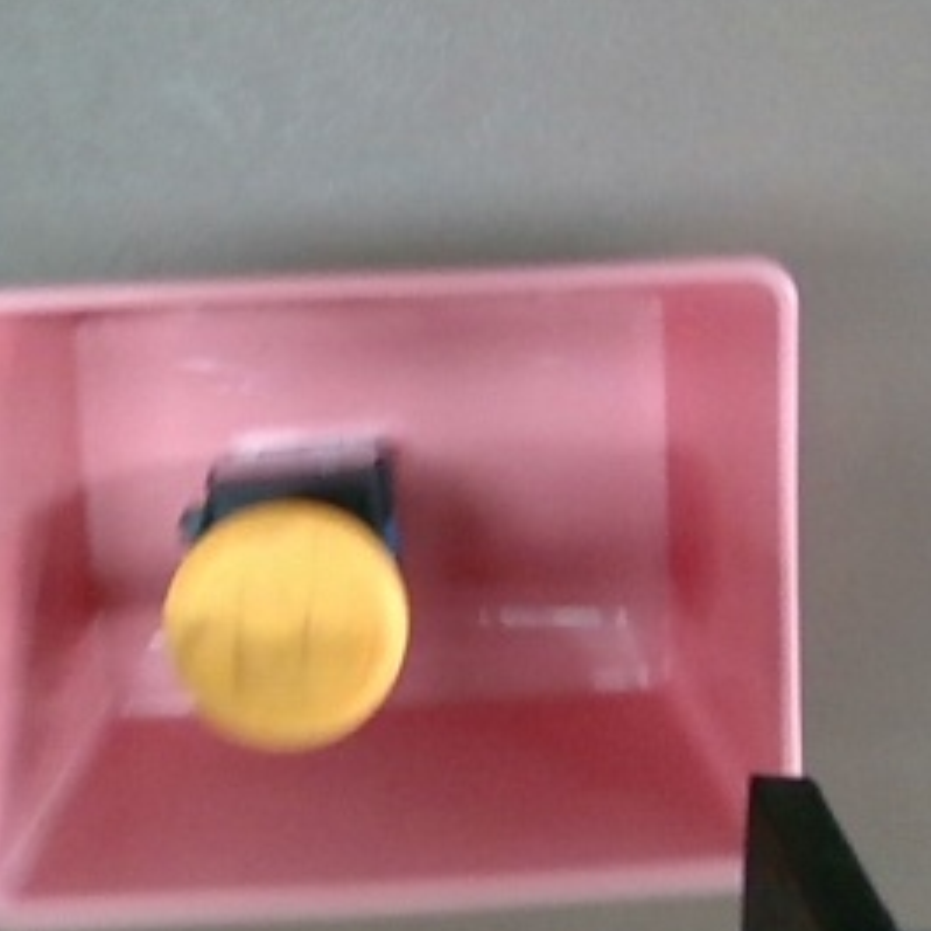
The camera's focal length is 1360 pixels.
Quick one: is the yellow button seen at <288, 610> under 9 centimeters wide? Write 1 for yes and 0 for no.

1

